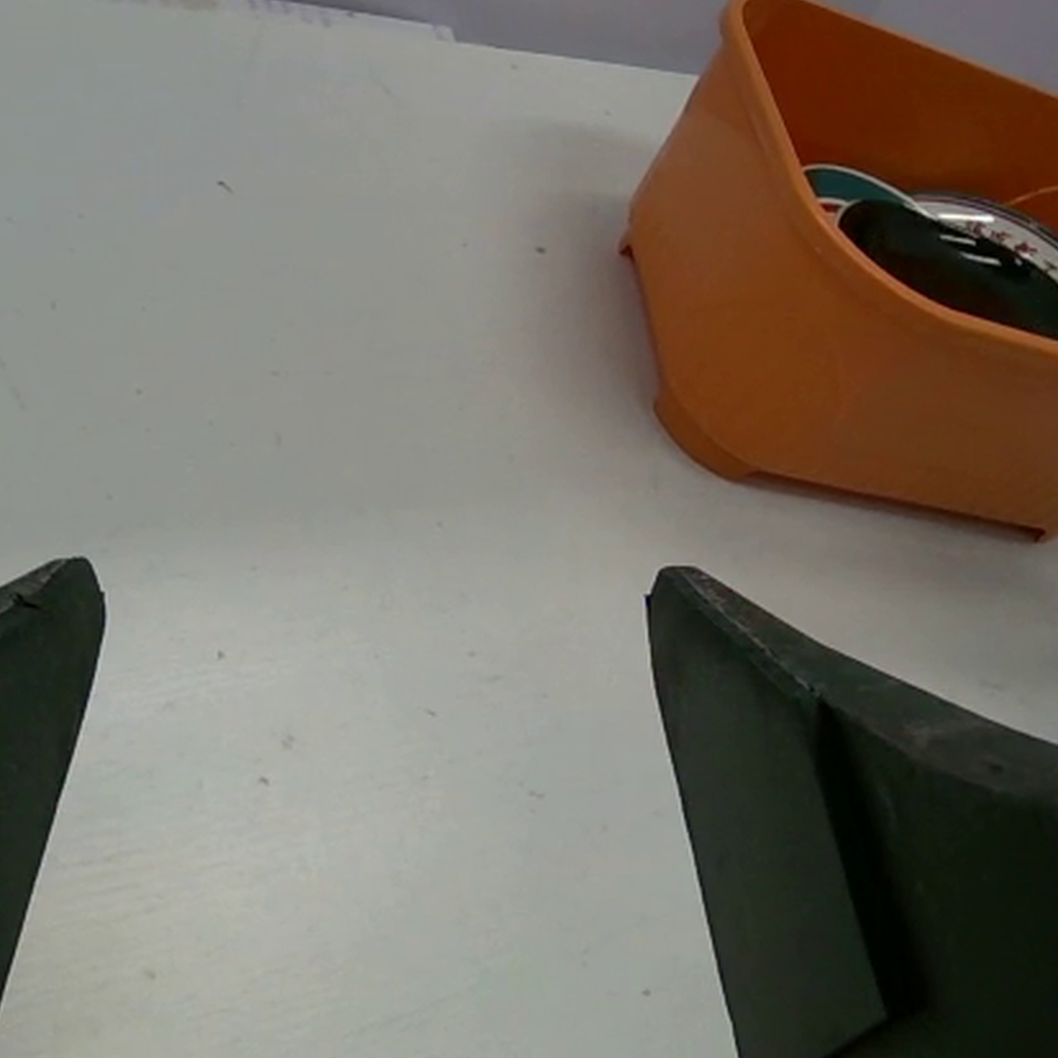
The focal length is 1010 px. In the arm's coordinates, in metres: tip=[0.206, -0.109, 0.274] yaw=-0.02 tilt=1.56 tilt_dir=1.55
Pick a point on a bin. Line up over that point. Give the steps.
Bin: at (810, 367)
Where the gripper would land: (112, 967)
Error right in the picture ≈ 0.278 m
Error up in the picture ≈ 0.277 m
Picture right, in the arm's axes = (cos(yaw), sin(yaw)) = (cos(-0.02), sin(-0.02)) = (1.000, -0.020)
Picture up, in the arm's axes = (-sin(yaw), cos(yaw)) = (0.020, 1.000)
Move = error right * picture right + error up * picture up = 0.278 * (1.000, -0.020) + 0.277 * (0.020, 1.000) = (0.284, 0.271) m
Goal = tip + move = (0.206, -0.109) + (0.284, 0.271) = (0.490, 0.162) m
Distance to move = sqrt(0.284^2 + 0.271^2) = 0.393 m
Lined up before moving (within 0.02 m)? 0.393 >= 0.02, so no
